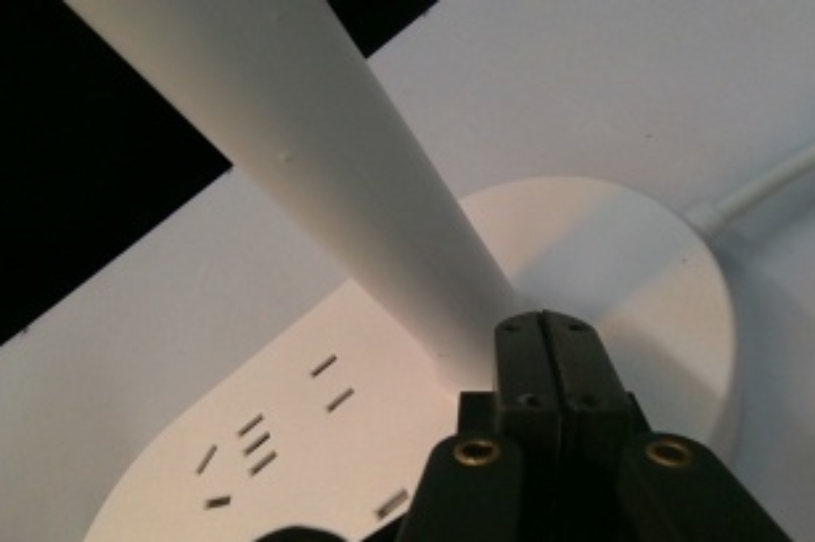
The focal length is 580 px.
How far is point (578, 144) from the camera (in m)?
0.201
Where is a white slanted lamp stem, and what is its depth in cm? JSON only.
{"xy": [257, 67], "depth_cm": 6.3}
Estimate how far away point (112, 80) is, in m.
0.292
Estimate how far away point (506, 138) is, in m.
0.219
